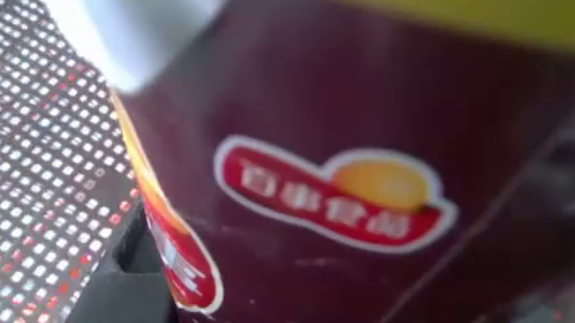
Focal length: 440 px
Measured from the camera, the point at (12,166) is 31 cm away.
The z-distance from the camera to the point at (65,287) is 28 cm.
The range from the camera to the point at (105,176) is 31 cm.
Along the camera's viewing axis, the point at (3,102) is 33 cm out.
In this image, the depth of the point at (7,193) is roughly 30 cm.
Taking depth into account, the point at (65,287) and the point at (105,176) are 8 cm apart.
From where the picture was taken, the point at (61,96) is about 34 cm away.
In the real scene, the point at (61,96) and the point at (12,166) are separated by 7 cm, point to point.
